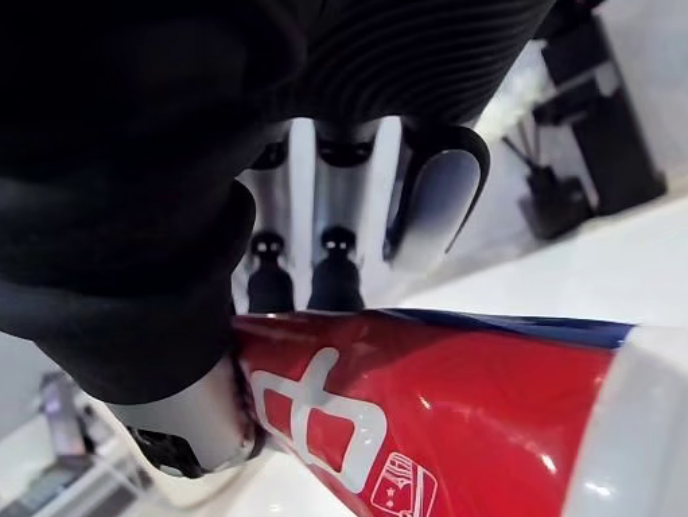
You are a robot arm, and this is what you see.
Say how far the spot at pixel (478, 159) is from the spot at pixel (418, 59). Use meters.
0.034
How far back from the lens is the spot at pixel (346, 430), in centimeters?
7.7
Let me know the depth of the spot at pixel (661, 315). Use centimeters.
33.5
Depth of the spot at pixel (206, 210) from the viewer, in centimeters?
6.3
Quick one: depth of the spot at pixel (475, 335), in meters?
0.074
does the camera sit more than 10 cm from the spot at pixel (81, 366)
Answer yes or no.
No
